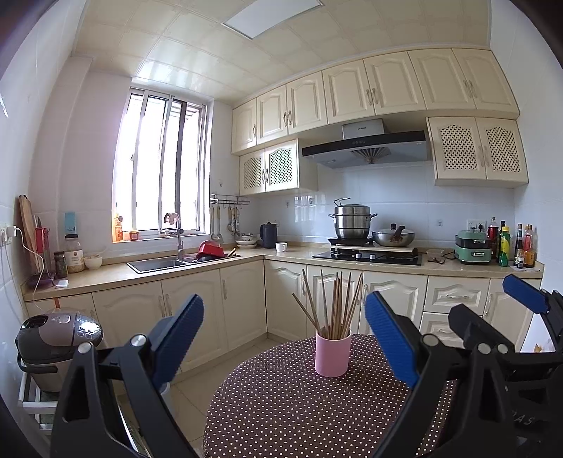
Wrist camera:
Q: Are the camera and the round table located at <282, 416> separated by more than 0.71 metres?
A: no
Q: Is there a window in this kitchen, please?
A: Yes, there is a tall window above the sink.
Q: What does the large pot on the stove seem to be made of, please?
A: Shiny metal, likely stainless steel
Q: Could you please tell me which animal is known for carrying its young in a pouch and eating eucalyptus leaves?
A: The koala carries its young in a pouch and eats eucalyptus leaves.
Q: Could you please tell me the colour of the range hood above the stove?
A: Black and silver
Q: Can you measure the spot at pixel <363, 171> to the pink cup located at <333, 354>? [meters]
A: 1.66 metres
